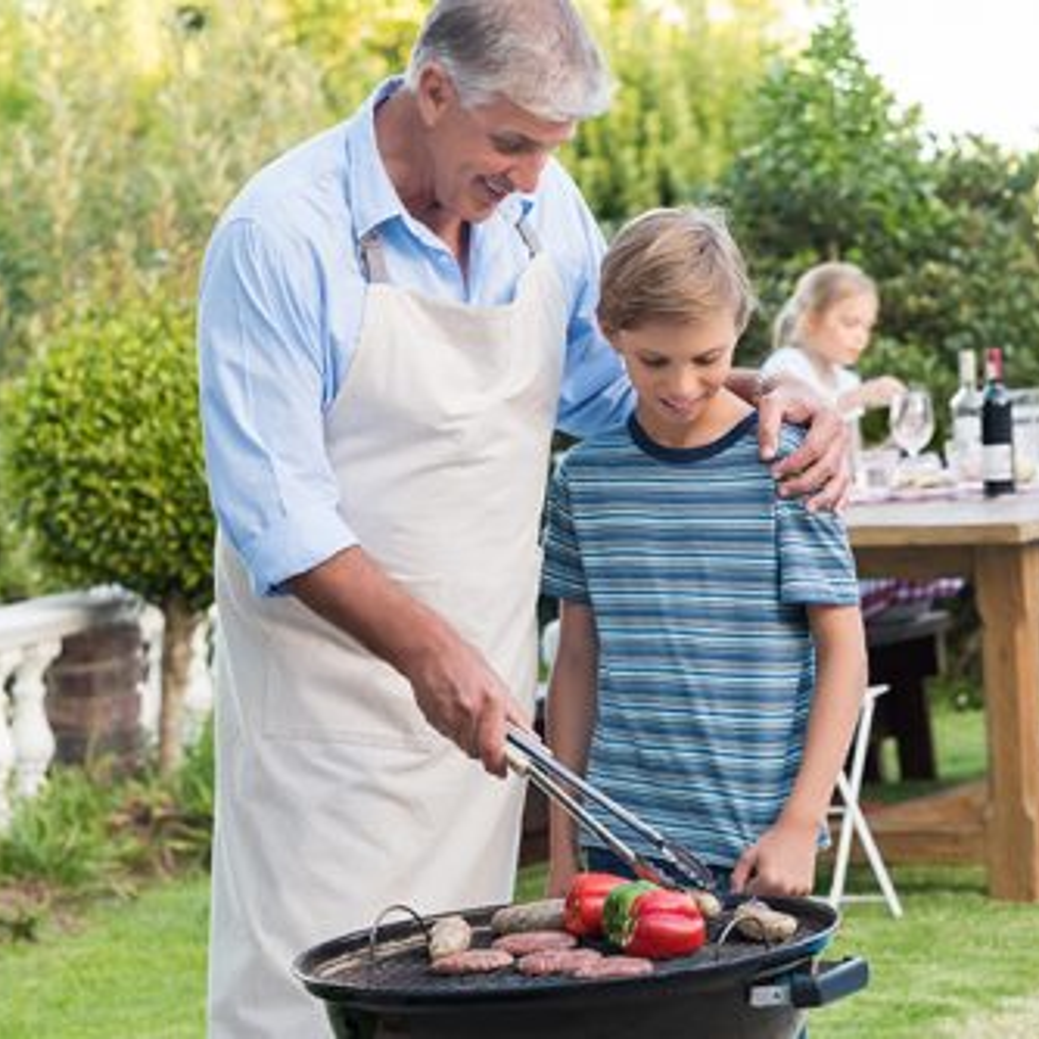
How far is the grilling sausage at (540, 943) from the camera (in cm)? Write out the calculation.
Edge pixels: (493, 948), (572, 936)
Real size ≈ 8.1 cm
Apparent size = √((572 - 493)² + (948 - 936)²) = 80 px
Focal length ≈ 3380 px
Depth = focal length × real size / apparent size = 3380 × 8.1 / 80 = 342.2 cm
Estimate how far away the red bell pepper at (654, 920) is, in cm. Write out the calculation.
Edge pixels: (602, 919), (707, 919)
Real size ≈ 10.3 cm
Apparent size = 707 - 602 = 105 px
Depth = focal length × real size / apparent size = 3380 × 10.3 / 105 = 331.6 cm
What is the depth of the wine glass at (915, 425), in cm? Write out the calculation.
Edge pixels: (912, 386), (912, 457)
Real size ≈ 17.0 cm
Apparent size = 457 - 386 = 71 px
Depth = focal length × real size / apparent size = 3380 × 17.0 / 71 = 809.3 cm
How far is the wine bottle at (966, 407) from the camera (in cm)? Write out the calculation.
Edge pixels: (966, 348), (964, 481)
Real size ≈ 32.0 cm
Apparent size = √((966 - 964)² + (481 - 348)²) = 133 px
Depth = focal length × real size / apparent size = 3380 × 32.0 / 133 = 813.2 cm
